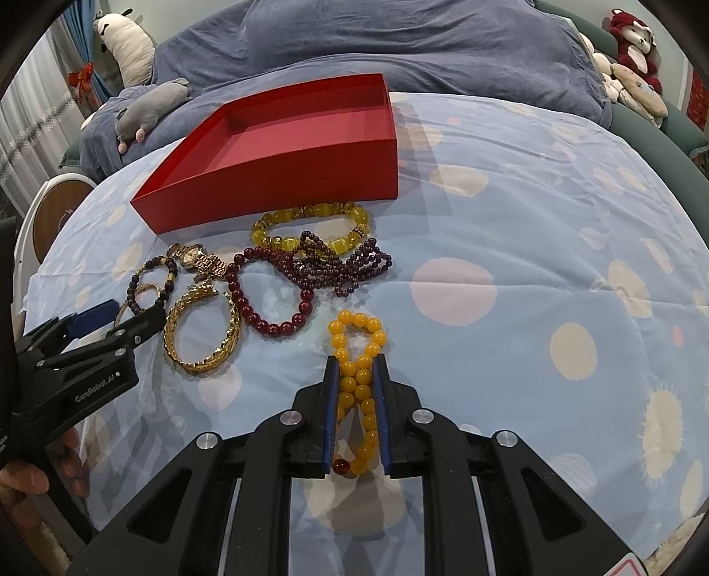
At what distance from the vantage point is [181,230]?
216 mm

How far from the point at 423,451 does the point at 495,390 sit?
0.067 m

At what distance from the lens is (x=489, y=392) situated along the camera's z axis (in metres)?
0.113

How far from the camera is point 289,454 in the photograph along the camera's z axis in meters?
0.066

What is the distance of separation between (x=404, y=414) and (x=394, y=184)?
154mm

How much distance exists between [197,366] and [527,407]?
175 mm

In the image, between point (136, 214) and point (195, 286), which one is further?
point (136, 214)

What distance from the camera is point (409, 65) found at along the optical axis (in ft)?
2.026

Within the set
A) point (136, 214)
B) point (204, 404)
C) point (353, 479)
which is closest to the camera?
point (353, 479)

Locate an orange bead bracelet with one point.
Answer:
(355, 330)

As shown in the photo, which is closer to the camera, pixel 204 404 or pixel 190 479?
pixel 190 479

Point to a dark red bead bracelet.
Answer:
(266, 326)

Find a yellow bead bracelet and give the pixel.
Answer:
(319, 212)

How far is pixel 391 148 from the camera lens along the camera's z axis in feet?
0.509

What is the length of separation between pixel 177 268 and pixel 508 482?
23.8cm

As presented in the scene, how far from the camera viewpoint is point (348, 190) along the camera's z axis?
0.186 meters

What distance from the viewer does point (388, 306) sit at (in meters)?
0.146

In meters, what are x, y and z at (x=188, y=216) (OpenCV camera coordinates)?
(-0.150, -0.072, 0.205)

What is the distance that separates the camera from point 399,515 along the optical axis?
0.090 m

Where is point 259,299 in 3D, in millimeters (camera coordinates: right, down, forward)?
(-58, 1, 160)
